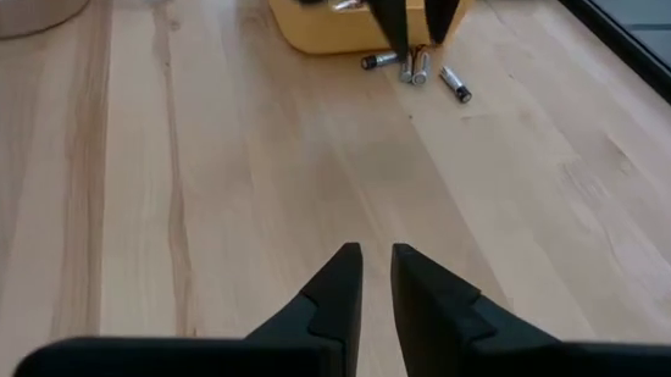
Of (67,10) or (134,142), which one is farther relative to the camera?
(67,10)

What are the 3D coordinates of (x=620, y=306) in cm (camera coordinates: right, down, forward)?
(18.1, 7.5, 24.8)

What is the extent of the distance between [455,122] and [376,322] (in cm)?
18.5

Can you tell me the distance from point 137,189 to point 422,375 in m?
0.22

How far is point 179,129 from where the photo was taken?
0.28 meters

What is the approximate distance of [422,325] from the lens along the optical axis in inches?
3.05

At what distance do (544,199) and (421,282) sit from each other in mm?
254

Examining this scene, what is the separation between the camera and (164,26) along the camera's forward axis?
343mm

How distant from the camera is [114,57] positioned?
12.23 inches

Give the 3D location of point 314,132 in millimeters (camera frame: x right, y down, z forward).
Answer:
(-16, -42, 296)

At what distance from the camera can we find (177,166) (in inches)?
10.24

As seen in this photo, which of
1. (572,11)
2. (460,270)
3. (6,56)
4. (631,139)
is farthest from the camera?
(572,11)

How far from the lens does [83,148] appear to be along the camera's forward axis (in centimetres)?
25.7

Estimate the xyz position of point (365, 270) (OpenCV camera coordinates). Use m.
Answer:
(0.018, 0.049, 0.237)

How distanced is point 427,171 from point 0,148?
28.2 cm

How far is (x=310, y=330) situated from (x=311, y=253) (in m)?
0.18

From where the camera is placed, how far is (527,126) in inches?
13.32

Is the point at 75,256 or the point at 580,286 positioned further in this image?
the point at 580,286

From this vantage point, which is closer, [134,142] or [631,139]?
[134,142]

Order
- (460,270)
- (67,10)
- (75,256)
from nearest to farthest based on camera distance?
(75,256), (460,270), (67,10)

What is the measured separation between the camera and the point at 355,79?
34.0cm

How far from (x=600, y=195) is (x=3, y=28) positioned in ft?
1.56

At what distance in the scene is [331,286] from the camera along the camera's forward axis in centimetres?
7.7
